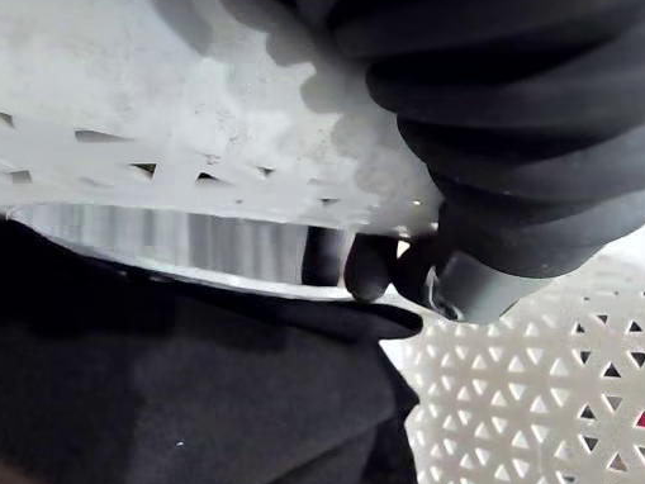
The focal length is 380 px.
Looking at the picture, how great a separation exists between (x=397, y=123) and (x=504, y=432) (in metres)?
0.180

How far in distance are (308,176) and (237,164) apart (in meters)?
0.014

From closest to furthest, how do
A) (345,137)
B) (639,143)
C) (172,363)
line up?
1. (639,143)
2. (345,137)
3. (172,363)

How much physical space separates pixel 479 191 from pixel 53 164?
0.077 meters

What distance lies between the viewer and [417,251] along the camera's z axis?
0.416 ft

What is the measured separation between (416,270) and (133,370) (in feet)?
0.289

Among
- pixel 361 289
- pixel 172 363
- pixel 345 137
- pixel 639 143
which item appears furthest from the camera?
pixel 361 289

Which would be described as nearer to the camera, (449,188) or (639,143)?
(639,143)

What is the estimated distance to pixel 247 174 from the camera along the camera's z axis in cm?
7.4

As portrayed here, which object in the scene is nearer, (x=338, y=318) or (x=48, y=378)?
(x=48, y=378)

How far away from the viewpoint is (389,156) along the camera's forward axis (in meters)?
0.075

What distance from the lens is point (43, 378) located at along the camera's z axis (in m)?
0.086

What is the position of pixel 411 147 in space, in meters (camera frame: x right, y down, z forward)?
(0.016, -0.017, 0.068)

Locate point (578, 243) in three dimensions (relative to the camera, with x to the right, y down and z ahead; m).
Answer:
(0.046, 0.000, 0.071)

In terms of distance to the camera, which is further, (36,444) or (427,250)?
(427,250)

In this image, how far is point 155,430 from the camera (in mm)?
93

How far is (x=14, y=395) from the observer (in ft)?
0.273

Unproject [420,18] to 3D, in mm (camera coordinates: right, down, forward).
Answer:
(11, -26, 45)

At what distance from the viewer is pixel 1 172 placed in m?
0.072

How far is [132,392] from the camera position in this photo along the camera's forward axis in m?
0.092

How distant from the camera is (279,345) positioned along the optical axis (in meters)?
0.122

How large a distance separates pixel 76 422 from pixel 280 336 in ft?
0.191
